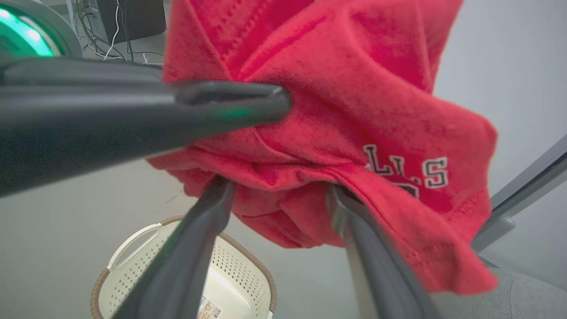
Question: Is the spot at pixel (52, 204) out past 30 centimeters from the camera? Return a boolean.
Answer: true

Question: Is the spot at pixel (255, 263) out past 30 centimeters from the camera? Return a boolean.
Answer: true

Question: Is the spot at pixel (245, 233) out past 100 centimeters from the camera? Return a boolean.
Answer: false

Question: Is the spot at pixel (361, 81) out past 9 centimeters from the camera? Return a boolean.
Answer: false

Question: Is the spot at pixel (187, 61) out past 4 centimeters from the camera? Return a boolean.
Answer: true

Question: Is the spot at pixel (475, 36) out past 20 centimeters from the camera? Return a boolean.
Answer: true

